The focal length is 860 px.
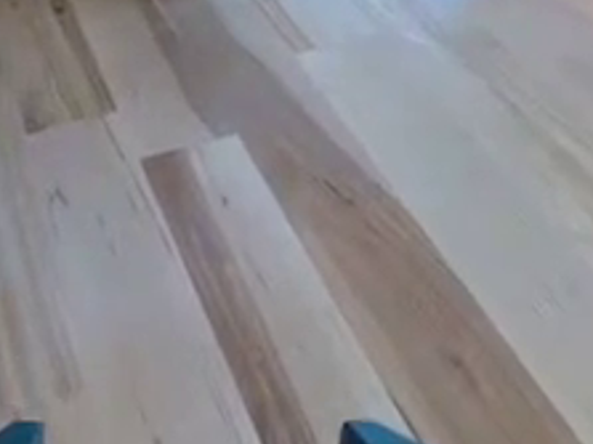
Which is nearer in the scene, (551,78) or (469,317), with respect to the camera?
(469,317)

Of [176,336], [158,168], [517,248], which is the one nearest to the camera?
[176,336]

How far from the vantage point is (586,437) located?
268 millimetres

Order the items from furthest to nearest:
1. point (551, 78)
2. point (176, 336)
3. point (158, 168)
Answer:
1. point (551, 78)
2. point (158, 168)
3. point (176, 336)

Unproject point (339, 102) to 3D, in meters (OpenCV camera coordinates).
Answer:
(0.016, -0.051, 0.396)

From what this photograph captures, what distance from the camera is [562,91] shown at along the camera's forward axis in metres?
0.398

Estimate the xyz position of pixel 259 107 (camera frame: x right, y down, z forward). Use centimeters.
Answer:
(-1.8, -5.0, 39.6)

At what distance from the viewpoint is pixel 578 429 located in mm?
271

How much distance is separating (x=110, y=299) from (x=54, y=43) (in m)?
0.189

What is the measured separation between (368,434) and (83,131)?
1.017ft

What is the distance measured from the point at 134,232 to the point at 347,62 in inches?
5.61

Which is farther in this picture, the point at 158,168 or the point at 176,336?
the point at 158,168

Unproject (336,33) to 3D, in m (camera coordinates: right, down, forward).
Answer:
(0.017, -0.090, 0.439)

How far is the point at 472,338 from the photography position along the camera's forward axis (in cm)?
29.6

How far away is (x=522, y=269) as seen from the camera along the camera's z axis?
320 millimetres

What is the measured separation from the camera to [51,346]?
0.958 feet

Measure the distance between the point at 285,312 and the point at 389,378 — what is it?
0.143 ft

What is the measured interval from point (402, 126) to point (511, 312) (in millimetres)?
109

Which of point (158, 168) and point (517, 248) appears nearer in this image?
point (517, 248)

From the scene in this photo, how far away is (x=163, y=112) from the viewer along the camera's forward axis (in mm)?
395

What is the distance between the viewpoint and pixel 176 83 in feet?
1.347

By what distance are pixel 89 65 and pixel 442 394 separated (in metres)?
0.247

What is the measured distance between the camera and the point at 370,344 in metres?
0.295
